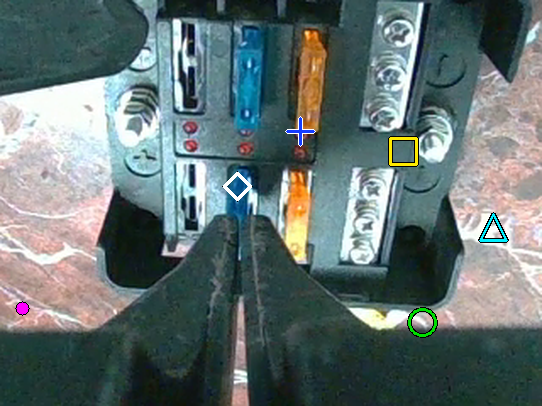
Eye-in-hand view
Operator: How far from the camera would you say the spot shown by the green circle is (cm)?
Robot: 21.8 centimeters.
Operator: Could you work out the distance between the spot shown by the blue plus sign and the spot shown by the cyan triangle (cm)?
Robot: 7.8 centimeters.
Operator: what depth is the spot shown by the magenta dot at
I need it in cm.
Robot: 21.9 centimeters.
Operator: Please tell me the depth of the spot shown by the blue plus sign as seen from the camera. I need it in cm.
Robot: 14.6 centimeters.
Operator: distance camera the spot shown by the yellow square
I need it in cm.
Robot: 14.7 centimeters.
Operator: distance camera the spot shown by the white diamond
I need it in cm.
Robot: 15.2 centimeters.
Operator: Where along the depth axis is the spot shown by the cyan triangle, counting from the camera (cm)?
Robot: 19.4 centimeters.
